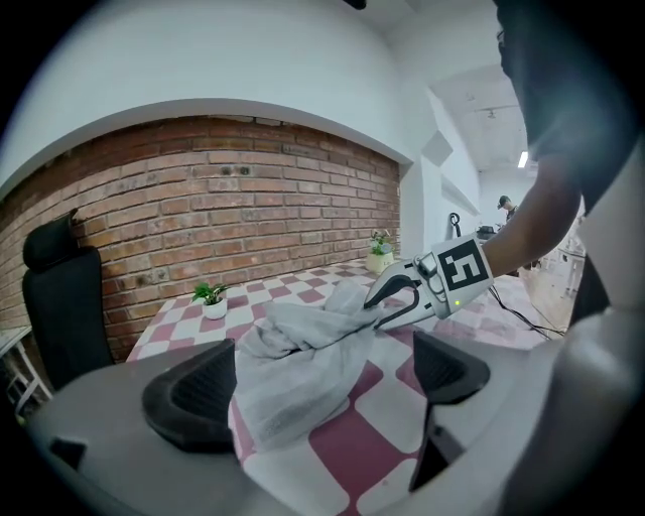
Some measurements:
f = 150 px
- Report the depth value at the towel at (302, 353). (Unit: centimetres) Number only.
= 21.7
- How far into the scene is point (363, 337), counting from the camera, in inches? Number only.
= 9.5
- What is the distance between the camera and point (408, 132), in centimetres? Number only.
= 84.3
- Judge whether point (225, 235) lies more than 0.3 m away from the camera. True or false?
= True.
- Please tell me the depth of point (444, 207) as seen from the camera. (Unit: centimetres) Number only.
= 168.1
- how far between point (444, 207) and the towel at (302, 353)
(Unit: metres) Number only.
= 2.371
